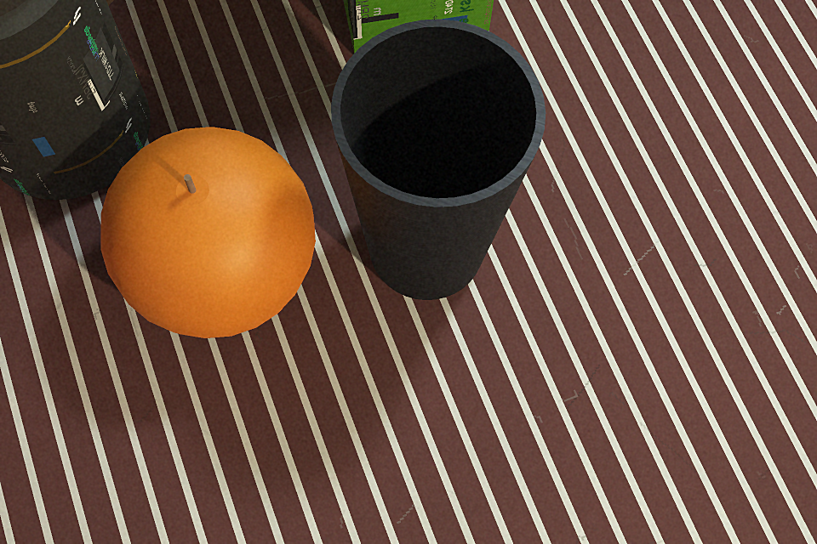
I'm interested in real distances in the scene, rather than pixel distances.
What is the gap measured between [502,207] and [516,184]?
0.017m

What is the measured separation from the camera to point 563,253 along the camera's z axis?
1.453 feet

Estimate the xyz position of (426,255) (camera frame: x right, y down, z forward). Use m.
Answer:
(0.007, -0.006, 0.374)

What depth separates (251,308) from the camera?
0.382 m

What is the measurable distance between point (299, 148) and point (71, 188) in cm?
9.7

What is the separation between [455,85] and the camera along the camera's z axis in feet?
1.230

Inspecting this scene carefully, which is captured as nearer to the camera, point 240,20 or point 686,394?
point 686,394

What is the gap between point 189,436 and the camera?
41.2 cm

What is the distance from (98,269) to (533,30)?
0.730ft

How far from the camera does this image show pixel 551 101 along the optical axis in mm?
470

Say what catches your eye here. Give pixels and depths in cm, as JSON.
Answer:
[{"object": "cup", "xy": [435, 144], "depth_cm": 41.0}]

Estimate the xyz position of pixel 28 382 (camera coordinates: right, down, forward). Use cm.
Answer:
(-15.2, 4.4, 41.9)

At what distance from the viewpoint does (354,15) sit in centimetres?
44.7

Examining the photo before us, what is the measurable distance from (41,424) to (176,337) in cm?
6.2

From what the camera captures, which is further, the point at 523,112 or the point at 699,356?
the point at 699,356

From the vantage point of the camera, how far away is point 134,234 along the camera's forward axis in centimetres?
36.9

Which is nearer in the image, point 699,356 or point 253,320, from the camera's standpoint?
point 253,320

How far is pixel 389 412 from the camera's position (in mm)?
417
